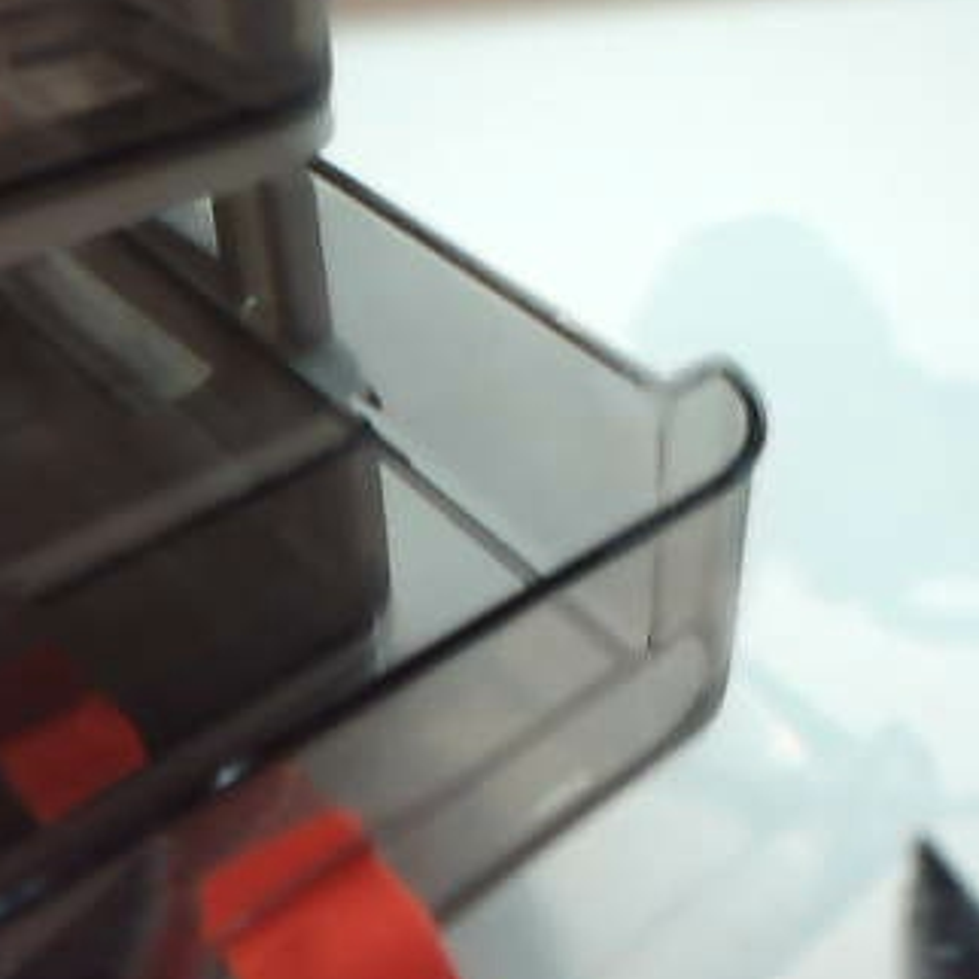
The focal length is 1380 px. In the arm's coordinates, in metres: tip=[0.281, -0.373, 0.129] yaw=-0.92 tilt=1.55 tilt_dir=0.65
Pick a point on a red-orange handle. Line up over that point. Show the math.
Red-orange handle: at (320, 968)
Where the gripper would land: below the picture
Error right in the picture ≈ -0.020 m
Error up in the picture ≈ 0.012 m
Picture right, in the arm's axes = (cos(yaw), sin(yaw)) = (cos(-0.92), sin(-0.92)) = (0.606, -0.796)
Picture up, in the arm's axes = (-sin(yaw), cos(yaw)) = (0.796, 0.606)
Move = error right × picture right + error up × picture up = -0.020 × (0.606, -0.796) + 0.012 × (0.796, 0.606) = (-0.003, 0.023) m
New position = tip + move = (0.281, -0.373) + (-0.003, 0.023) = (0.278, -0.350) m
Length of the move = √((-0.003)² + 0.023²) = 0.023 m
Lined up already (within 0.02 m)? 0.023 ≥ 0.02, so no
